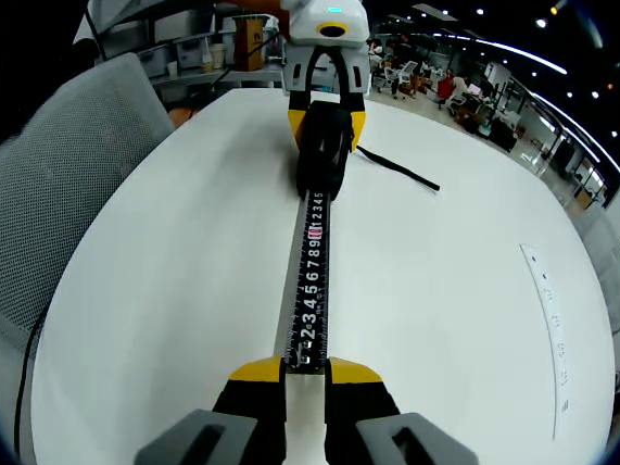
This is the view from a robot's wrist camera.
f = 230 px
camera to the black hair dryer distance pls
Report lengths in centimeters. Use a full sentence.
No black hair dryer in view, so I can't say.
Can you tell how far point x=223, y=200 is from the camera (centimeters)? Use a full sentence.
Point x=223, y=200 is at a depth of 21.8 cm.
